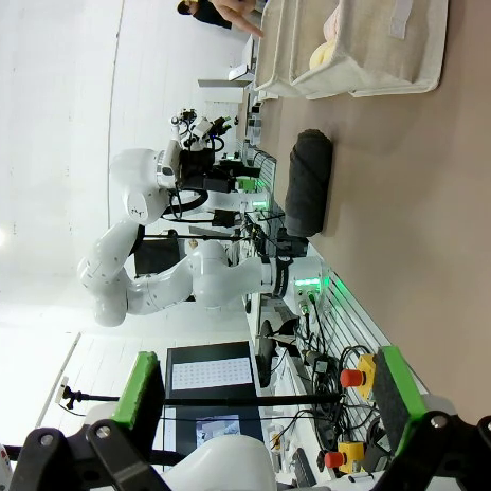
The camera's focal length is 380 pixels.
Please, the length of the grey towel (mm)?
214 millimetres.
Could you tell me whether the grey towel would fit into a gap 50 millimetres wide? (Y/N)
N.
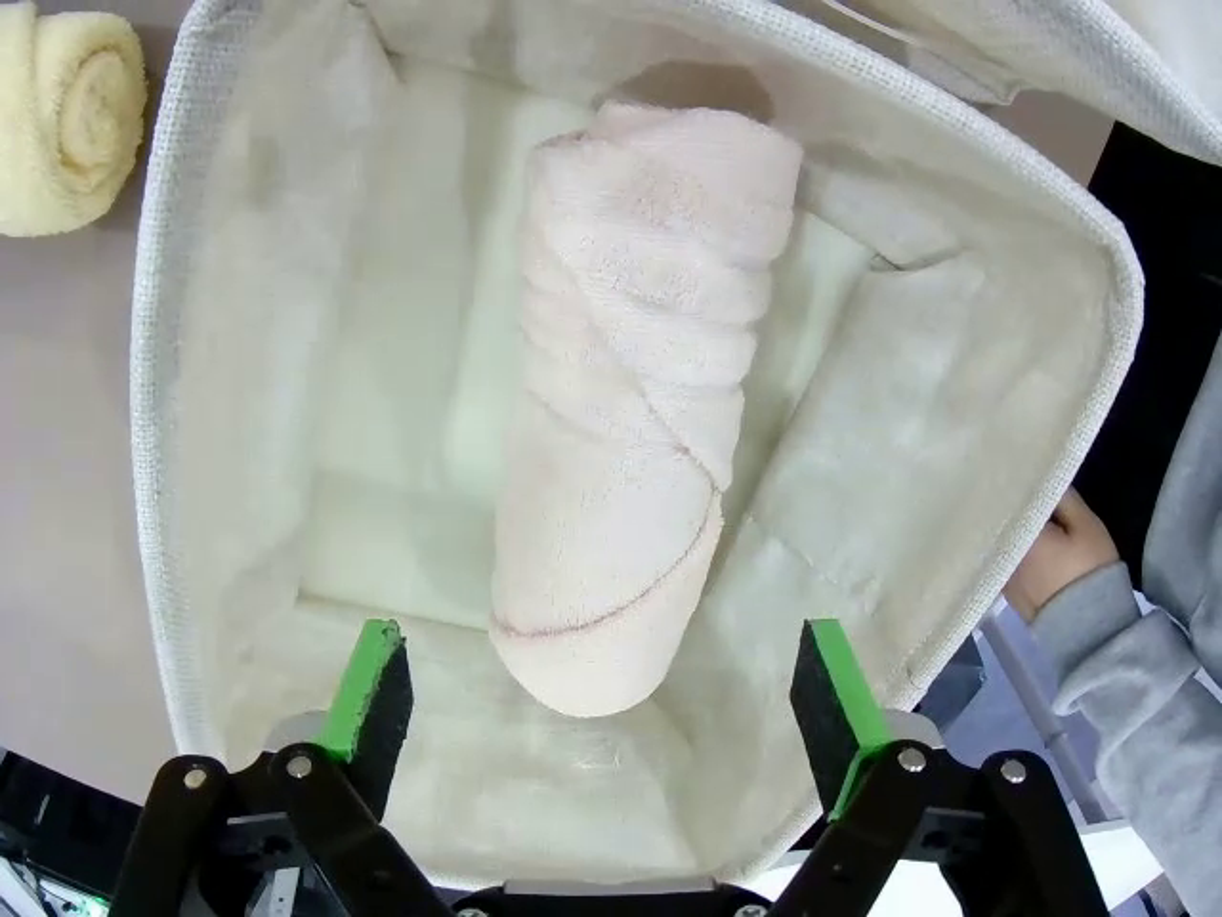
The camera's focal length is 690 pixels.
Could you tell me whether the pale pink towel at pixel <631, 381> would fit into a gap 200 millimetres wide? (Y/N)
Y.
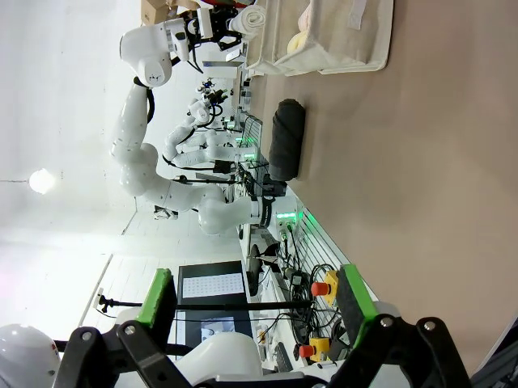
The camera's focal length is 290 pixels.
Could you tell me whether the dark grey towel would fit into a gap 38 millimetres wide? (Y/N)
N.
